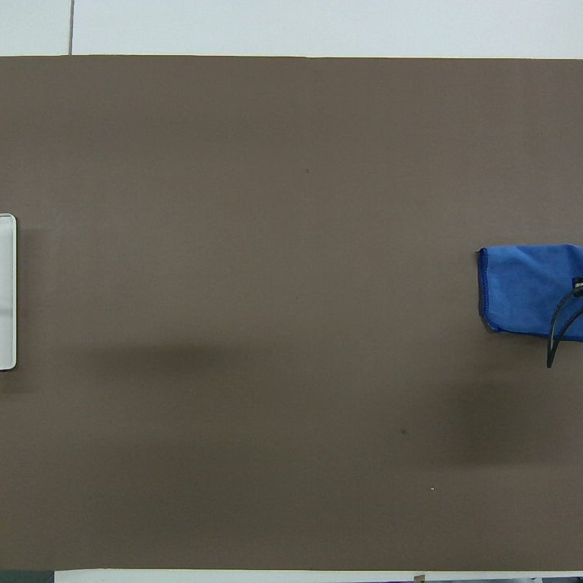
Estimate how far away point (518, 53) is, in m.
0.904
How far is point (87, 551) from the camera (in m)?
0.812
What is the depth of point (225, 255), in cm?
86.7
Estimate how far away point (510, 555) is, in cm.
81.5
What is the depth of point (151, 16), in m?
0.914
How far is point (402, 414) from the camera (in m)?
0.840
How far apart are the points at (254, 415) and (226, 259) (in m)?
0.244
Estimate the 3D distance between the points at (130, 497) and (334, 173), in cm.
58.3
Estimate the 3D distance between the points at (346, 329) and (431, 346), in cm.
13.2
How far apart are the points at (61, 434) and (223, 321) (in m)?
0.292
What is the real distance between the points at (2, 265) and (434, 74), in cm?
74.2
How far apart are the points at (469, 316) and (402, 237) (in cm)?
15.8
